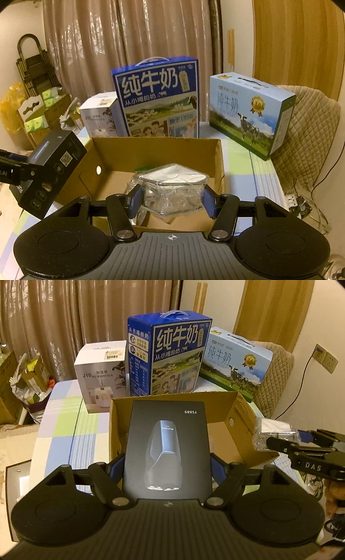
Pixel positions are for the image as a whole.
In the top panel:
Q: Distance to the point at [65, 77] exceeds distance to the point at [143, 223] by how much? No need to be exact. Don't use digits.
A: Forty-four inches.
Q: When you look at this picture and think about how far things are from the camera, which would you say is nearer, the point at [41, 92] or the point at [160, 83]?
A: The point at [160, 83].
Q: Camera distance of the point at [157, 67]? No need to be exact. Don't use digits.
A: Fourteen inches.
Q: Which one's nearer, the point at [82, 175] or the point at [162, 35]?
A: The point at [82, 175].
